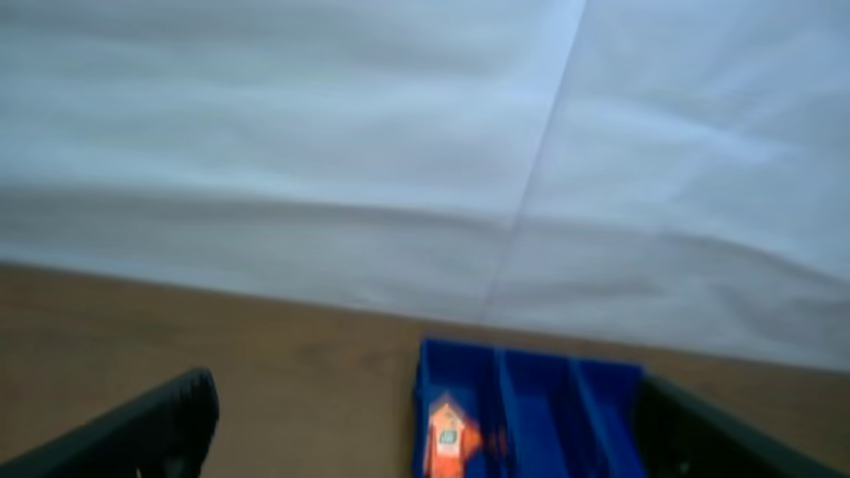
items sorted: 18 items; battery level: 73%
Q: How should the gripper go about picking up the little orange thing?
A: Come down from above with the fingers slightly open, close gently on its sides, and lift straight up to clear the divider walls.
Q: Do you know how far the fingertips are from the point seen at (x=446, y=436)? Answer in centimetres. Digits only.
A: 41.7
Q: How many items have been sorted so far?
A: 18 items have been sorted so far.
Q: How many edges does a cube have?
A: A cube has twelve edges.
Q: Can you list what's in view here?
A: A blue tray with compartments, a small orange object inside it, a brown wooden-looking surface, a pale sheet behind, and two dark gripper fingers.
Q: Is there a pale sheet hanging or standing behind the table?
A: Yes, there is.
